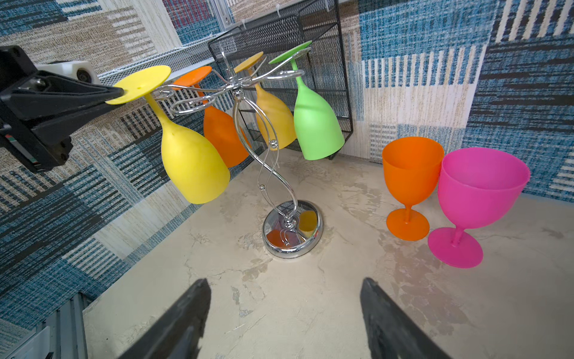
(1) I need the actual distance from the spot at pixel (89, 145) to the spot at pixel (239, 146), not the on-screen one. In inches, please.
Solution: 16 in
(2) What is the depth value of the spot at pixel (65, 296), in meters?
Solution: That's 0.53 m.
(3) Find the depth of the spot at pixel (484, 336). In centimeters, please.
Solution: Maybe 27 cm.
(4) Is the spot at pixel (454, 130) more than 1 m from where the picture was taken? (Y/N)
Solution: N.
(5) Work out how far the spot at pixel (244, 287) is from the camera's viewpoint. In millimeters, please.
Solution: Roughly 417 mm from the viewpoint.
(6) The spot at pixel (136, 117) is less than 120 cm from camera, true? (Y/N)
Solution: Y.
